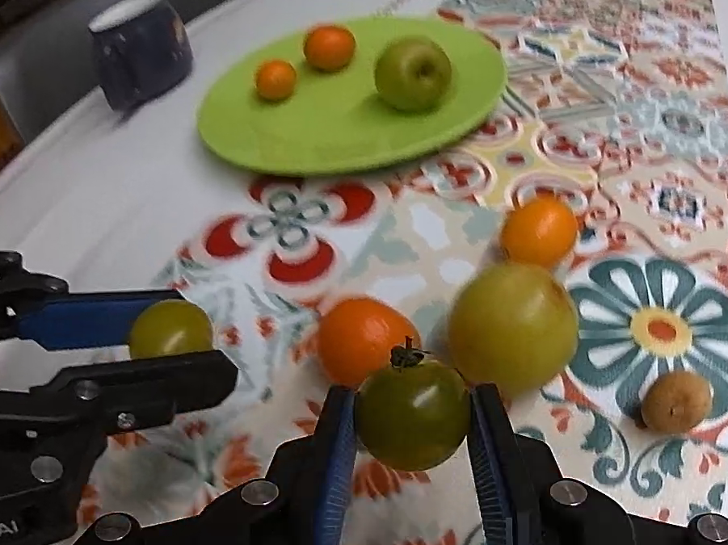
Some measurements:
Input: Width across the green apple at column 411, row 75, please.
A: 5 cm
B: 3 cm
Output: A: 5 cm
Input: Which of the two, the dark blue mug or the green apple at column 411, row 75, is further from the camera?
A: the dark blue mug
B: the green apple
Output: A: the dark blue mug
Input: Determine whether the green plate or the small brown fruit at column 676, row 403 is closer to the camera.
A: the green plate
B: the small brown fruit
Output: B: the small brown fruit
